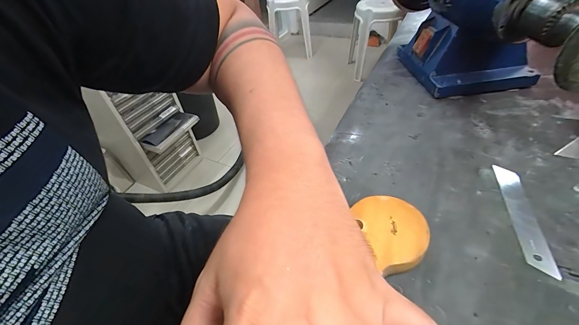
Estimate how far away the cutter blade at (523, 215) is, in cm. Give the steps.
Edges: (499, 166), (546, 273)
True size ≈ 9.3 cm
Size in the image = √((546 − 499)² + (273 − 166)²) = 117 px
Focal length ≈ 270 px
Depth = focal length × true size / size in the image = 270 × 9.3 / 117 = 21.5 cm
